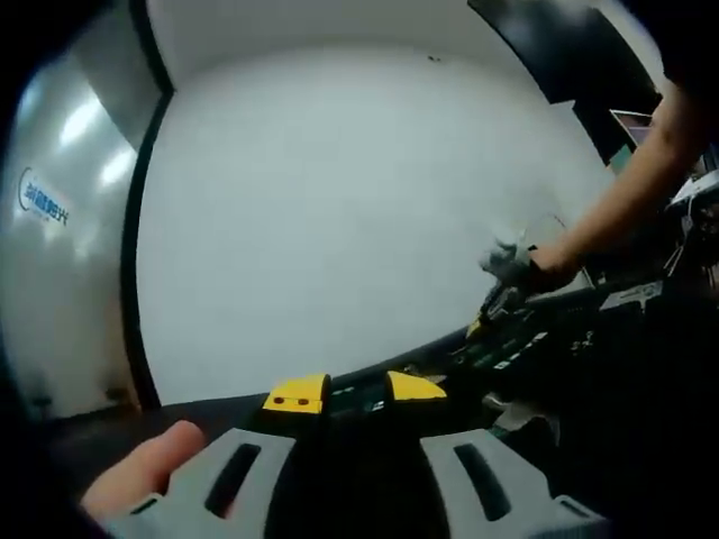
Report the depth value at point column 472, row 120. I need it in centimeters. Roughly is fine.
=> Around 95 centimeters.
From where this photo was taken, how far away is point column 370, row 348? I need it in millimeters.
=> Around 626 millimeters.
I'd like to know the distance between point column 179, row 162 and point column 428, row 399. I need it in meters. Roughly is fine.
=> Around 1.05 meters.
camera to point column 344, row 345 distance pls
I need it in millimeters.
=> Around 617 millimeters.
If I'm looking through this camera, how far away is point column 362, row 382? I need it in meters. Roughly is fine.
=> Around 0.36 meters.
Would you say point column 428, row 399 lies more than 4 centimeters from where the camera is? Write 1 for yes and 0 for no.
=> 1
